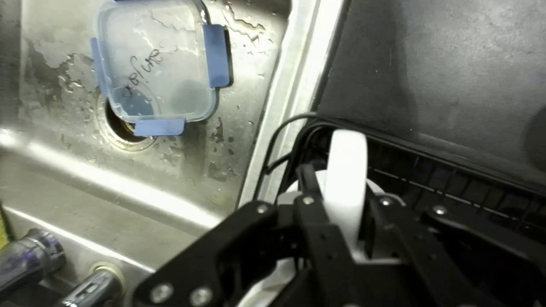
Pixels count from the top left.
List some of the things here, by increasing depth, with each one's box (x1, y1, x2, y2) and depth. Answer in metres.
black wire dish rack: [255, 113, 546, 307], 0.251 m
chrome faucet: [0, 229, 66, 302], 0.371 m
clear plastic container lid: [95, 0, 217, 123], 0.443 m
stainless steel sink: [0, 0, 343, 291], 0.532 m

